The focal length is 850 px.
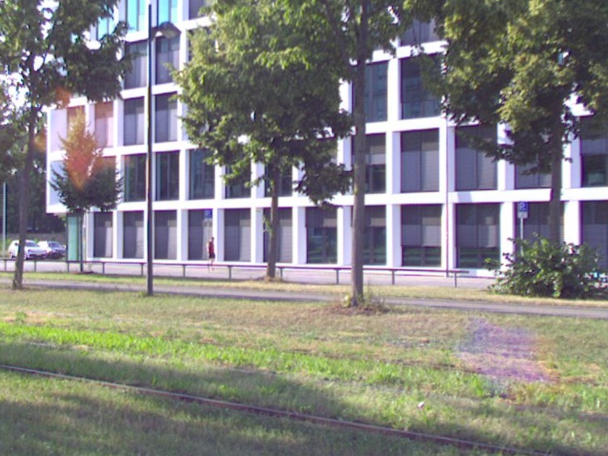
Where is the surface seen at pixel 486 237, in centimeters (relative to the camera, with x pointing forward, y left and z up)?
(3906, -788, -40)

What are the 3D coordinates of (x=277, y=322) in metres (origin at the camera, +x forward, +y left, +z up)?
(14.34, 0.48, -1.55)

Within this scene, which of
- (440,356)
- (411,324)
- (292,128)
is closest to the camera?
(440,356)

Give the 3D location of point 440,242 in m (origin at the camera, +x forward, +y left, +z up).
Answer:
(40.26, -6.10, -0.64)

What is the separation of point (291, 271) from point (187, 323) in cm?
3012

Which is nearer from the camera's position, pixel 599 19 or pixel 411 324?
pixel 411 324

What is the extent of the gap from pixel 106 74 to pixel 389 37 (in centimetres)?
758

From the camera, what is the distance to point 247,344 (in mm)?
11315

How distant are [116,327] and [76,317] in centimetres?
198

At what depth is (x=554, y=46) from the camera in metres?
23.2

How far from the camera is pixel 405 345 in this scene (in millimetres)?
11273

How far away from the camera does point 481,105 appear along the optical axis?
26.2m

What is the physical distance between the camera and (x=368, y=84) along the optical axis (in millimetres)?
15861

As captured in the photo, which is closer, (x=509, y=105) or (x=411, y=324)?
(x=411, y=324)

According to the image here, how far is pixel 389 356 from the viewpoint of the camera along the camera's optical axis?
1025cm

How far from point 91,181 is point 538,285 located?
19390mm

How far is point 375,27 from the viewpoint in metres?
15.3

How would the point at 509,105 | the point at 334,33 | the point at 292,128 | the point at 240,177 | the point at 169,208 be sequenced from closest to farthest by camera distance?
the point at 334,33
the point at 509,105
the point at 292,128
the point at 240,177
the point at 169,208

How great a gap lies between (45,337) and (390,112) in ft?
103

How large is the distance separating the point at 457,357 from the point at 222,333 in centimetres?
371

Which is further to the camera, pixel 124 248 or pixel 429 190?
pixel 124 248

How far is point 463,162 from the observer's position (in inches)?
1561

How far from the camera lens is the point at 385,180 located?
41.4 m
